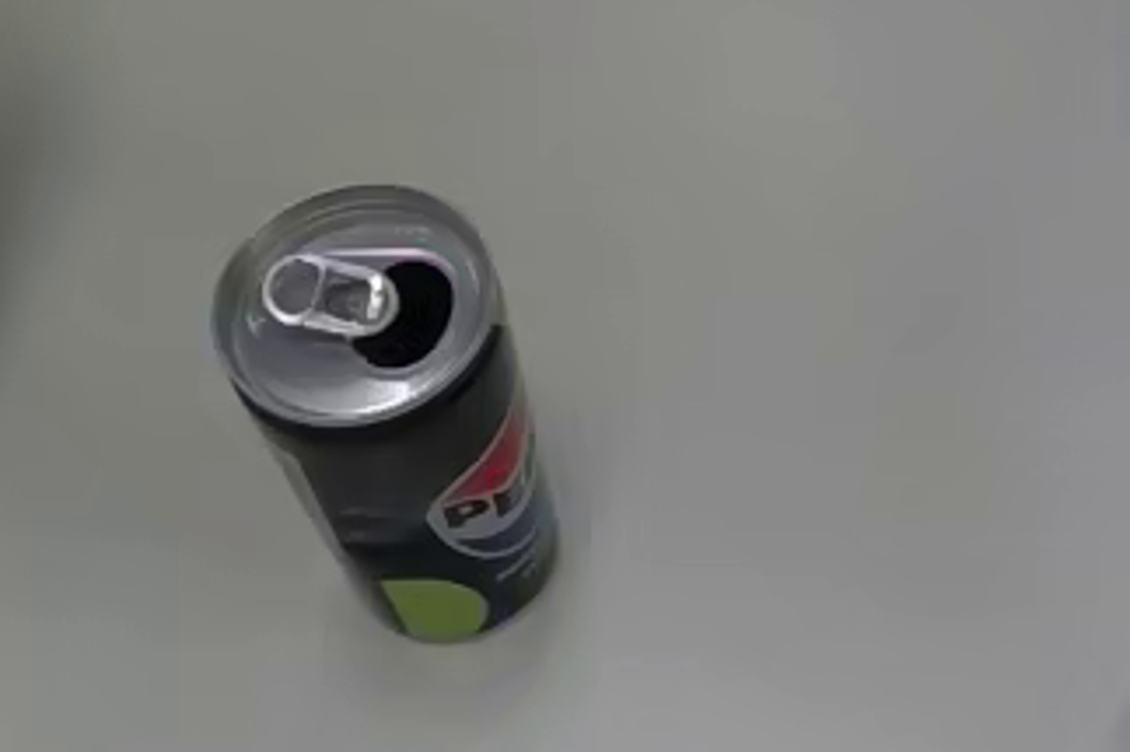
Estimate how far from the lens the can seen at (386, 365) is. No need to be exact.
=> 24 centimeters
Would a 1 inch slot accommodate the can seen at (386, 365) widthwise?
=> No
